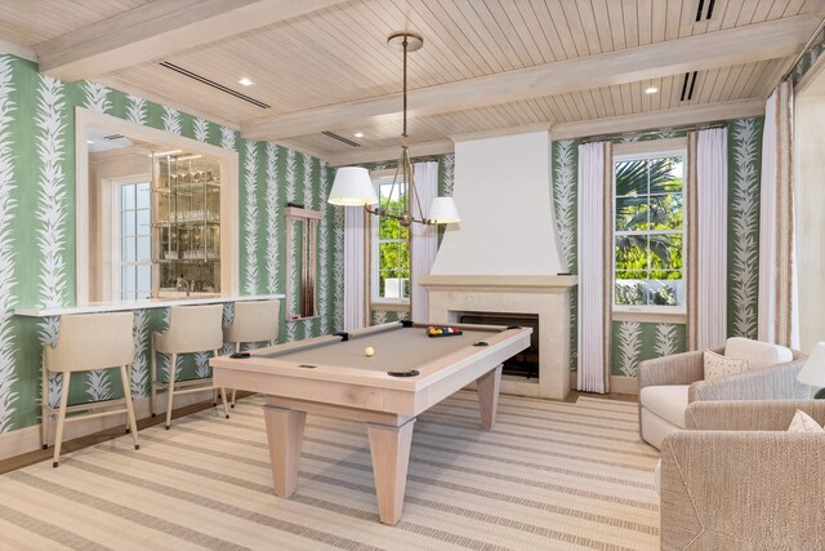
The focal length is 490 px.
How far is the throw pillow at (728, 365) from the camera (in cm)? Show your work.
Edges: (703, 365), (748, 364)
Real size ≈ 30.4 cm
Size in pixels = √((748 - 703)² + (365 - 364)²) = 45 px
Depth = focal length · real size / size in pixels = 490 · 30.4 / 45 = 331.0 cm
